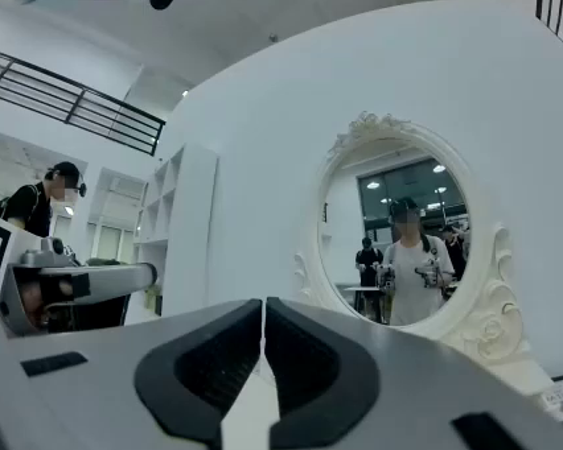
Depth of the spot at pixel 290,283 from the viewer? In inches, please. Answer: 29.0 inches or so.
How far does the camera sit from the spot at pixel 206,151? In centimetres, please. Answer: The depth is 126.4 centimetres.
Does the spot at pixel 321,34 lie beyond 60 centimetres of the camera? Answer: yes
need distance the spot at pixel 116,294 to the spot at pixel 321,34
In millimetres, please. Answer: It's about 1442 millimetres.
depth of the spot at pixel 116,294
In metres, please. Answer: Depth: 0.143 metres.
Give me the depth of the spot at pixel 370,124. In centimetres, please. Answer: About 57.5 centimetres.
